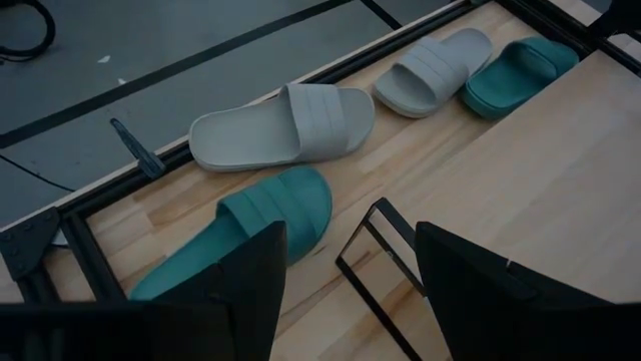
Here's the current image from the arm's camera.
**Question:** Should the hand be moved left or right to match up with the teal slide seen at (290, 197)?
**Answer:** left

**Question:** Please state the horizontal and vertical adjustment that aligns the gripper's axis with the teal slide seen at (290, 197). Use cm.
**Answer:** 4.9 centimeters left, then 9.1 centimeters down

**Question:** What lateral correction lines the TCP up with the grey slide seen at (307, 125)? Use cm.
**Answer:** 3.0 centimeters left

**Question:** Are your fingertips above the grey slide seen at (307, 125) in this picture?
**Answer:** no

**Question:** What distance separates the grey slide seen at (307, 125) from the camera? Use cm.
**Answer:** 41.6 centimeters

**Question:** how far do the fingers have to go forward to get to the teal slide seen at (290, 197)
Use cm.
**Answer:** 26.1 centimeters

